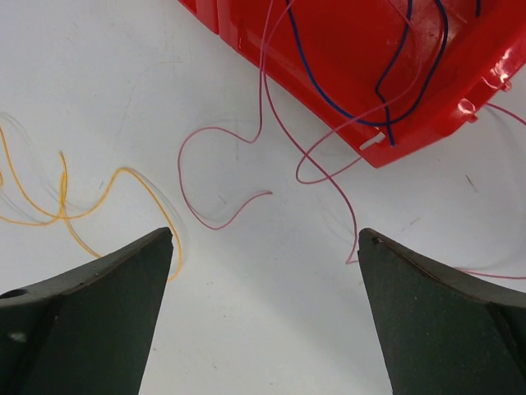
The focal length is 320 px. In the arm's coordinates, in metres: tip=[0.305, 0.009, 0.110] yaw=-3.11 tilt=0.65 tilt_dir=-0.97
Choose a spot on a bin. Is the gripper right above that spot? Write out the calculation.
Bin: pixel (345, 74)
Spot straight below the gripper: (315, 180)
Error right in the picture ≈ 0.018 m
Error up in the picture ≈ 0.071 m
Picture right, in the arm's axes = (cos(yaw), sin(yaw)) = (cos(-3.11), sin(-3.11)) = (-1.000, -0.032)
Picture up, in the arm's axes = (-sin(yaw), cos(yaw)) = (0.032, -1.000)
Move = error right * picture right + error up * picture up = 0.018 * (-1.000, -0.032) + 0.071 * (0.032, -1.000) = (-0.016, -0.072) m
New position = tip + move = (0.305, 0.009) + (-0.016, -0.072) = (0.289, -0.063) m
Length of the move = sqrt((-0.016)^2 + (-0.072)^2) = 0.074 m
Lined up (within 0.02 m)? 0.074 >= 0.02, so no
